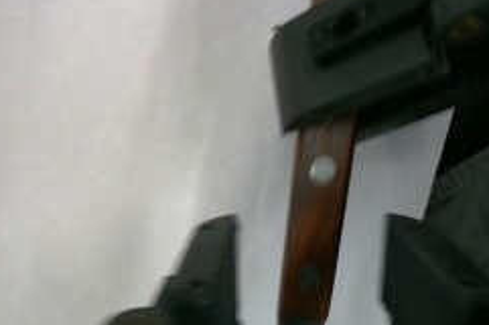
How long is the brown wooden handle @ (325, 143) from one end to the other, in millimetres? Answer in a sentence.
I'd guess 41 millimetres.
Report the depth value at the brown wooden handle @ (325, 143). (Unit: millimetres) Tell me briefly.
Around 90 millimetres.
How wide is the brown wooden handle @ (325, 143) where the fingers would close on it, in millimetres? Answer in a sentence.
I'd say 11 millimetres.
